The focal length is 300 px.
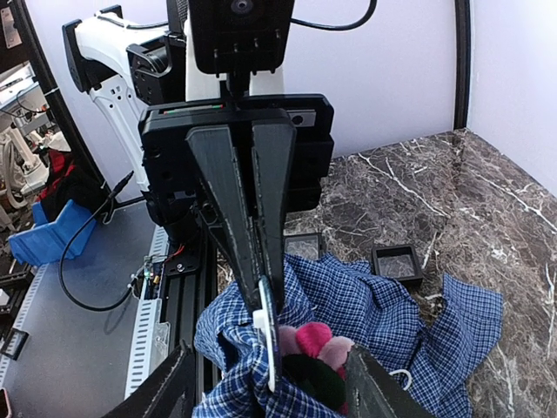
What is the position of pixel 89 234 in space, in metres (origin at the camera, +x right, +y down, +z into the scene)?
(-0.464, 0.062, 0.664)

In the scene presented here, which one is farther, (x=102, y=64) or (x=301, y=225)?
(x=301, y=225)

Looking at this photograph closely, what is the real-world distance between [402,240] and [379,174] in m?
0.20

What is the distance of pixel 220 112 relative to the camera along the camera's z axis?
13.3 cm

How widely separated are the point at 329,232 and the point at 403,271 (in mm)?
150

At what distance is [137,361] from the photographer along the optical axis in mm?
383

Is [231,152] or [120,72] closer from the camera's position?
[231,152]

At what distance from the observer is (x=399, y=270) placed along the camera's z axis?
16.41 inches

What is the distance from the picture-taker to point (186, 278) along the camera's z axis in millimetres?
502

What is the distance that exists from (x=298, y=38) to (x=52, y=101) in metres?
0.58

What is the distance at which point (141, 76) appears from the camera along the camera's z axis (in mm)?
231

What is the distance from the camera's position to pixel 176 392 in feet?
0.22

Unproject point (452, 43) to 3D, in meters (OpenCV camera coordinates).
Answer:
(0.471, -0.432, 0.593)

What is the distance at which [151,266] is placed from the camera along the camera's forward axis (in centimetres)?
53.9

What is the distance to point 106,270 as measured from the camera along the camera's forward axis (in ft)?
1.83

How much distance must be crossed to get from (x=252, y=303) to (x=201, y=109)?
0.09 meters

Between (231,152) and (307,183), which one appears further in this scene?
(307,183)

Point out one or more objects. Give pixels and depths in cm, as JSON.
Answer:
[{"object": "brooch", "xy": [318, 340], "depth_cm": 13.6}]
